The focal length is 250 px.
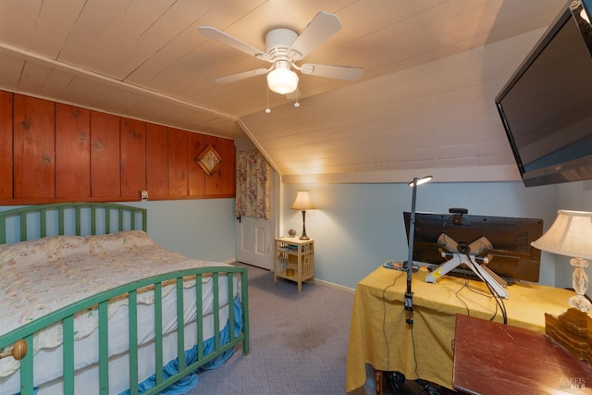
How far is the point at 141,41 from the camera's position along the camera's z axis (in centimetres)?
161

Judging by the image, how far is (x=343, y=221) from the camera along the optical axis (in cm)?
329

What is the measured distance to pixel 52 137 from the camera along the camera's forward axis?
8.72ft

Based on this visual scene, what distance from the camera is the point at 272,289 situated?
3404mm

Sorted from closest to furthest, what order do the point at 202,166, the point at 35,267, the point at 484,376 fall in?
1. the point at 484,376
2. the point at 35,267
3. the point at 202,166

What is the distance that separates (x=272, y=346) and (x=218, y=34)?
7.49 feet

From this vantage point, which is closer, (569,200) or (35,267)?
(569,200)

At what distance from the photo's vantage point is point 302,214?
372 cm

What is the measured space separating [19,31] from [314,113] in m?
2.14

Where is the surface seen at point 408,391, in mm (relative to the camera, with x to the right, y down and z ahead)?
(751, 1297, 1691)

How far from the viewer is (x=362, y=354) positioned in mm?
1547

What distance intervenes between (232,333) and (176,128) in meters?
2.94

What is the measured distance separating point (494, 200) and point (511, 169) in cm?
31

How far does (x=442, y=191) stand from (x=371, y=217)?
0.81m

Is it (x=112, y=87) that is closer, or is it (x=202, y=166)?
(x=112, y=87)

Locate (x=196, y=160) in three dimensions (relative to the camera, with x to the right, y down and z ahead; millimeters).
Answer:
(-1539, -573, 3920)

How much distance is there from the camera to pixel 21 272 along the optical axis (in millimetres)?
1988

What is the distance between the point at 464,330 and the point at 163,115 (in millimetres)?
3486

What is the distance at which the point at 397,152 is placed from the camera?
2.58 m

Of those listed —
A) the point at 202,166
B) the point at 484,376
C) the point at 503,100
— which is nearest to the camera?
the point at 484,376

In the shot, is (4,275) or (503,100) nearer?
(503,100)

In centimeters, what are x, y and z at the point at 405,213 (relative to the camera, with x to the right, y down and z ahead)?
(78, 11, 179)

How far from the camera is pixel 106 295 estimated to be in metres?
1.31
